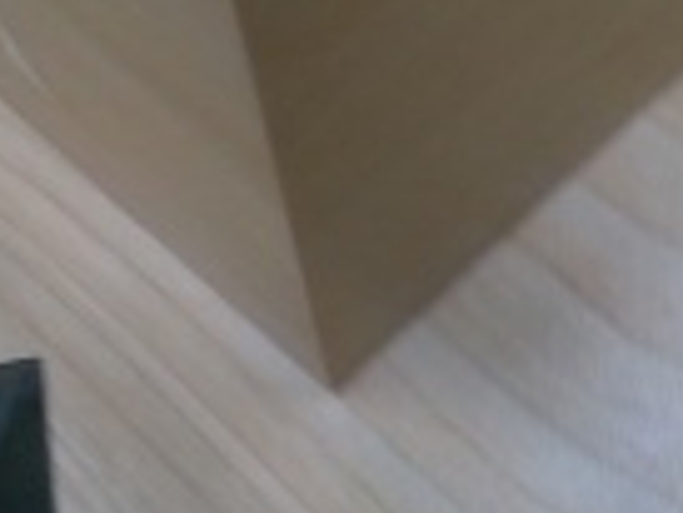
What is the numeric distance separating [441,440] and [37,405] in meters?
0.05

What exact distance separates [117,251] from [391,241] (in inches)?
1.76

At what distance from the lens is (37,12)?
4.57 inches

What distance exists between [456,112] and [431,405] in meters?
0.04

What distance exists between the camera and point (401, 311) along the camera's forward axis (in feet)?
0.43

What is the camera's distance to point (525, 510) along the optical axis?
0.12 meters

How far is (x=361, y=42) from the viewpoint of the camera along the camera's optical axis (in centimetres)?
9.2

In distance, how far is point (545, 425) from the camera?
0.411ft

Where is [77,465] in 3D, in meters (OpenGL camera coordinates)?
(-0.031, -0.025, -0.129)

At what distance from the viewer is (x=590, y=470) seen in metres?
0.12

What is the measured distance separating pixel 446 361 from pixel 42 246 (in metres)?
0.06

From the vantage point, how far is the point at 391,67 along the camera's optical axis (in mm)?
97

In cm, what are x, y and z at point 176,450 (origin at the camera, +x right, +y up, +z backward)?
(-2.0, -2.3, -12.8)

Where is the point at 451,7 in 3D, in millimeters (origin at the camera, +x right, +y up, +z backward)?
(10, 22, -99)

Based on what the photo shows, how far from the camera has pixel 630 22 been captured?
0.424 feet

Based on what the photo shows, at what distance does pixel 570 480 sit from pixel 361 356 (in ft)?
0.09

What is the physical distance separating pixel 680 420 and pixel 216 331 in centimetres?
5.7

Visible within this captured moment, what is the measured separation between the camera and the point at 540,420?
0.13 m
